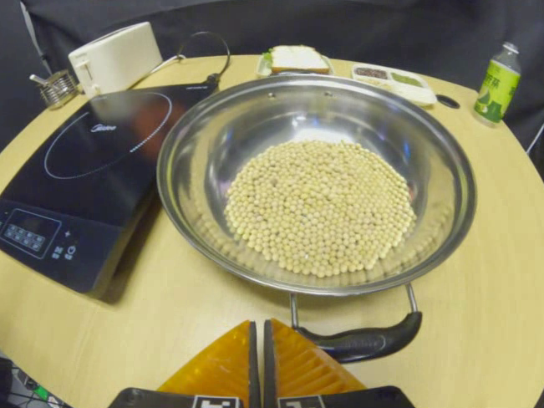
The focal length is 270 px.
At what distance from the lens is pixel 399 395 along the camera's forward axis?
59 millimetres

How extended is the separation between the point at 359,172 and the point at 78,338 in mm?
345

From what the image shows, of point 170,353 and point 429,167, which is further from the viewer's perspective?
point 429,167

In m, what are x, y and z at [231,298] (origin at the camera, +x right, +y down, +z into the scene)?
(-0.033, 0.090, 0.210)

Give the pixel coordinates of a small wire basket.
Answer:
(57, 88)

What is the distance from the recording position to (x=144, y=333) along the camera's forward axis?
186mm

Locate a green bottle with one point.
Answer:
[495,84]

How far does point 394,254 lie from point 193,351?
19.1 centimetres

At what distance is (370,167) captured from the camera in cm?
28.3

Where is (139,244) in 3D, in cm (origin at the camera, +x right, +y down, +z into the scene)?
(-13.2, 4.5, 24.4)

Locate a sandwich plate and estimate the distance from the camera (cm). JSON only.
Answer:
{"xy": [296, 62], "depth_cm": 46.3}

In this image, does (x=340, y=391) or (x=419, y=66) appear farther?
(x=419, y=66)

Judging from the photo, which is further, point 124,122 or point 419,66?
point 419,66

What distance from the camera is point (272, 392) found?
0.07 meters

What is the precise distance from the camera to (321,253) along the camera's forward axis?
221 mm

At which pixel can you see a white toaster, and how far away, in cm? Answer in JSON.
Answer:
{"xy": [114, 60], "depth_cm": 42.3}

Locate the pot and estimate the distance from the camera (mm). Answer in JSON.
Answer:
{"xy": [316, 185], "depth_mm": 269}

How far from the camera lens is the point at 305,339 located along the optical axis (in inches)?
4.69

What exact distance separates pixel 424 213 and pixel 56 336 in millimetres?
390

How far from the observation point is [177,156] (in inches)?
9.35

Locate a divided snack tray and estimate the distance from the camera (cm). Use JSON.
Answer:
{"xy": [393, 79], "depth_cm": 46.1}

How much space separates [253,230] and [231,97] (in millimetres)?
178

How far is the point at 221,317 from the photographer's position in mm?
199
